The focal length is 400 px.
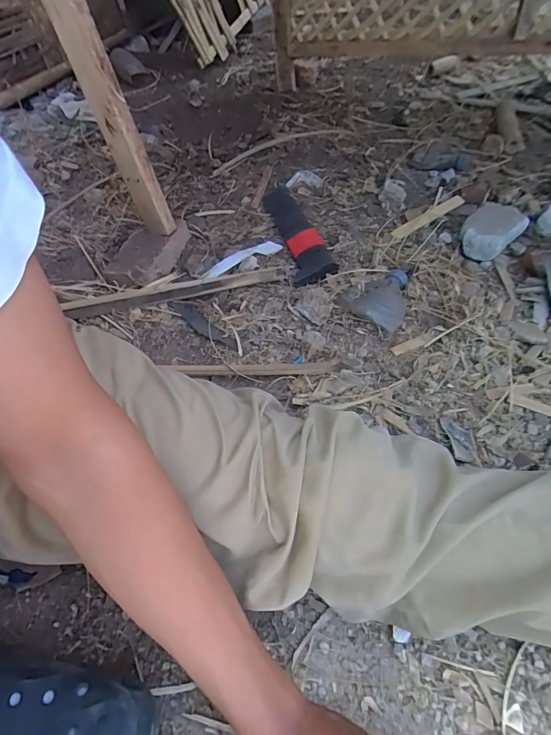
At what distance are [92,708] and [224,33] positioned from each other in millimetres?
1652

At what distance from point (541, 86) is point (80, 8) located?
1.23 m

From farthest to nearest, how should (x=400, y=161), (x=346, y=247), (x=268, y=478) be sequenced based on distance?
(x=400, y=161) → (x=346, y=247) → (x=268, y=478)

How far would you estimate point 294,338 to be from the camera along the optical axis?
60.6 cm

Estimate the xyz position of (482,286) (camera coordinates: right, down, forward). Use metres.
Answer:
(0.328, -0.129, 0.639)

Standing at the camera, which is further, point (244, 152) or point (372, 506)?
point (244, 152)

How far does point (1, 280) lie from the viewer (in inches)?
7.74

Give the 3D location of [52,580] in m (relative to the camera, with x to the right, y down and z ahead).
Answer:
(-0.233, 0.223, 0.421)

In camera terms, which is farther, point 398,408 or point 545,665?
point 398,408

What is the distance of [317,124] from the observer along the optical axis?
1.03 meters

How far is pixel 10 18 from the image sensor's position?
103.4cm

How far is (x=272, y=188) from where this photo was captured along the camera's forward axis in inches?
34.28

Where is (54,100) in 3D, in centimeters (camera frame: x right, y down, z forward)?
(-60.2, -72.6, 109.5)

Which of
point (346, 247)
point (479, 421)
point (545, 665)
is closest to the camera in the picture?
point (545, 665)

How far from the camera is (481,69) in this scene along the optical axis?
1.24 metres

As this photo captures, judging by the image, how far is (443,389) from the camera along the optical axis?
0.54m

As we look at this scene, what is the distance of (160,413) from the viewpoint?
0.34 meters

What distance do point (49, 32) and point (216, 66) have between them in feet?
1.57

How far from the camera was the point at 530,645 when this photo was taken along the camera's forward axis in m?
0.36

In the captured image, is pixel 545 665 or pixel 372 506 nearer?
pixel 372 506

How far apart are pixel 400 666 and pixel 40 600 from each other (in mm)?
357

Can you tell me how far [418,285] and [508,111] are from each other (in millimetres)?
729

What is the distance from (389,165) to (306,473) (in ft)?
2.75
